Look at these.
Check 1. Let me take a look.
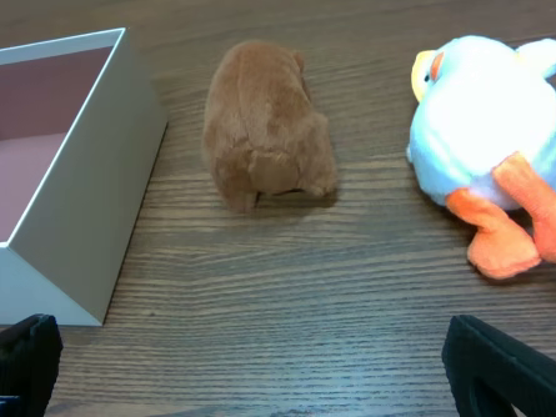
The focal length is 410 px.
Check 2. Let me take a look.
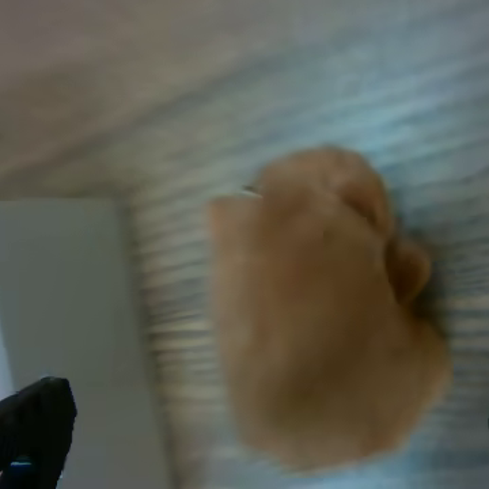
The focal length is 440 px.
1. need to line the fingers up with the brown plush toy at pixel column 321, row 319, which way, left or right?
right
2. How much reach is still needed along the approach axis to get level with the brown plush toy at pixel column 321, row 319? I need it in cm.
around 3.2 centimeters
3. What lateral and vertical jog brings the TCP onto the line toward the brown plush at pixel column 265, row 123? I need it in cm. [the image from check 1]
1.0 centimeters right, then 1.0 centimeters up
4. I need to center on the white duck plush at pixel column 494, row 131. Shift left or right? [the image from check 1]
right
